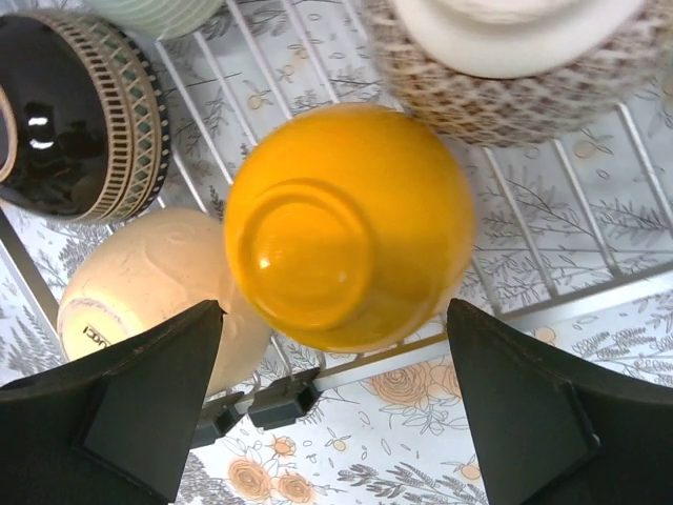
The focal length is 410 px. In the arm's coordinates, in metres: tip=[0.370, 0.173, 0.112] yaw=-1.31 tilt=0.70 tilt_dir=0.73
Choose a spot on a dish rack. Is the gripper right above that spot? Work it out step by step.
Dish rack: pixel (568, 210)
Spot straight below the gripper: (333, 310)
Gap right in the picture ≈ 0.086 m
Gap up in the picture ≈ 0.027 m
Picture right, in the arm's axes = (cos(yaw), sin(yaw)) = (cos(-1.31), sin(-1.31)) = (0.258, -0.966)
Picture up, in the arm's axes = (-sin(yaw), cos(yaw)) = (0.966, 0.258)
Move = gap right * picture right + gap up * picture up = 0.086 * (0.258, -0.966) + 0.027 * (0.966, 0.258) = (0.048, -0.076) m
Target = tip + move = (0.370, 0.173) + (0.048, -0.076) = (0.418, 0.097) m
Length of the move = sqrt(0.048^2 + (-0.076)^2) = 0.090 m
Lined up (within 0.02 m)? 0.090 >= 0.02, so no
